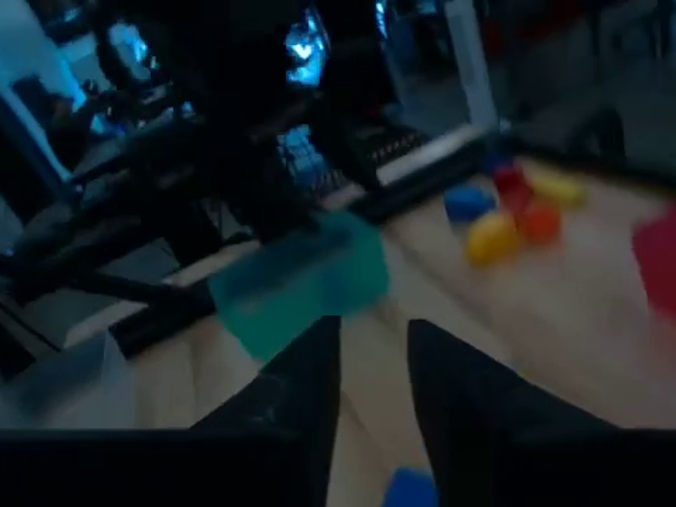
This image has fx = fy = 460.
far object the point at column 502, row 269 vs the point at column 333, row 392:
point at column 502, row 269
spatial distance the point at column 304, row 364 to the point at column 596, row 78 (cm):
370.9
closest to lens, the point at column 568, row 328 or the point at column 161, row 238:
point at column 568, row 328
